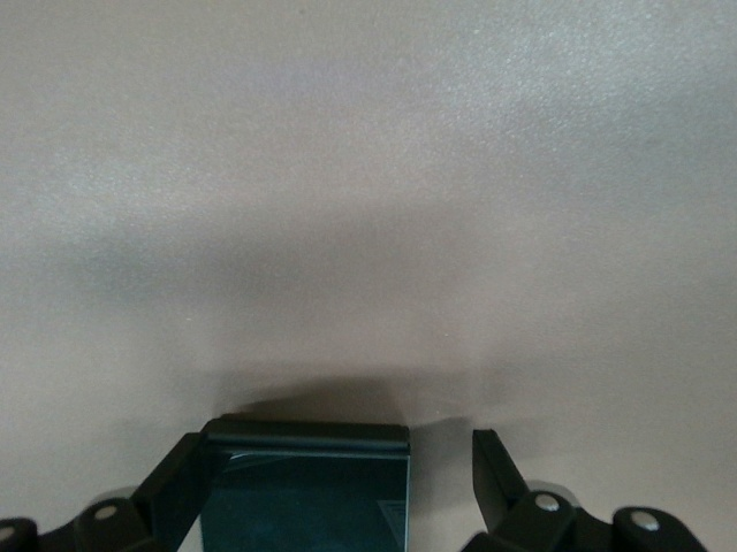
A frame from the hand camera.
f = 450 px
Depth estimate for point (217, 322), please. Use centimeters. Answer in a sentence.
The z-distance from the camera to point (217, 322) is 15.3 cm.
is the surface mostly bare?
yes, most of it is empty.
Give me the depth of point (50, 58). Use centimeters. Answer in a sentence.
The distance from the camera to point (50, 58) is 13.6 cm.
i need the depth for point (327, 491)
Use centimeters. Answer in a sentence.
The camera sees point (327, 491) at a depth of 14.7 cm.
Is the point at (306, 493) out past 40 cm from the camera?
Nope.
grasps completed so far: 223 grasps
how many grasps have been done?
223 grasps
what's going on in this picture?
a black gripper reaches in from the bottom over a plain greyish surface, with a dark glossy object by its left finger.
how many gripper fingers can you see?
there are two gripper fingers in view.
